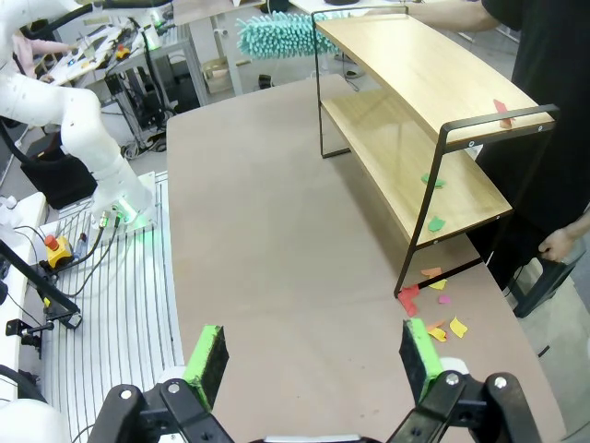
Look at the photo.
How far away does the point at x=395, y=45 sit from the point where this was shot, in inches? 16.6 in.
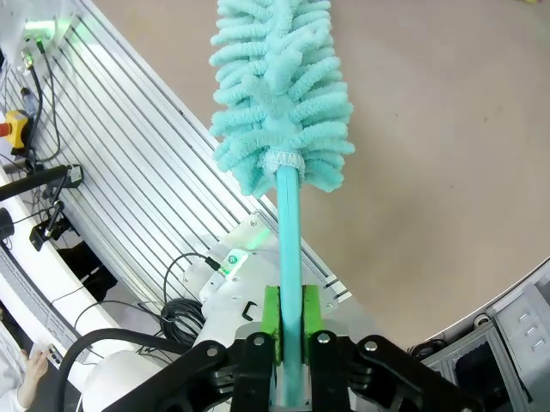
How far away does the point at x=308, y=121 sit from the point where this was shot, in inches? 5.4 in.
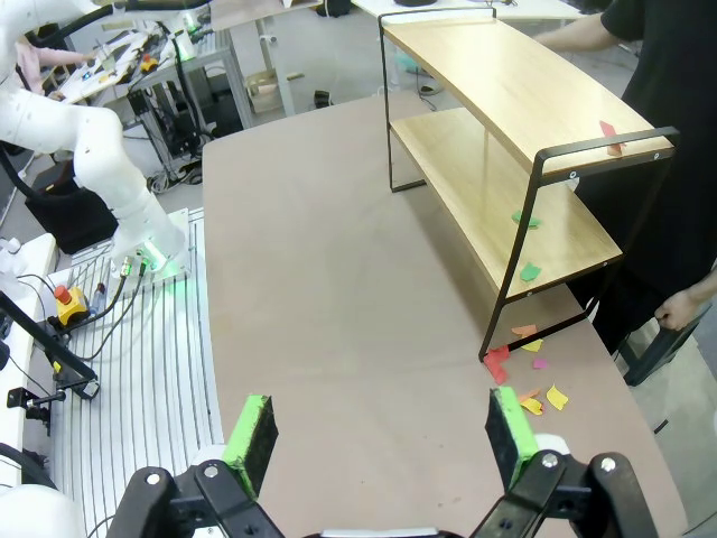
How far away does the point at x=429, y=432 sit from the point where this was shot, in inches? 19.9 in.
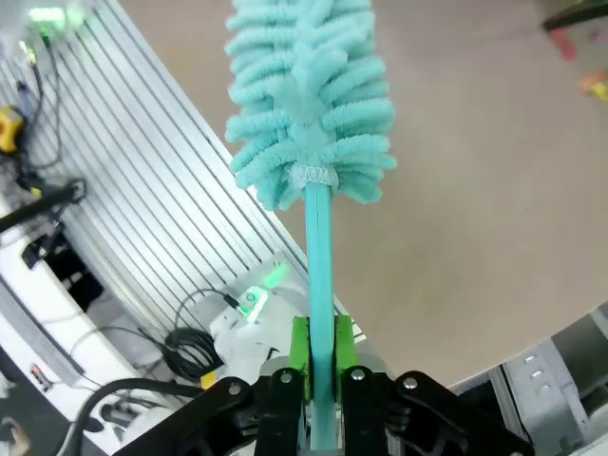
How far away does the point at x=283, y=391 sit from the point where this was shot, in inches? 3.9 in.
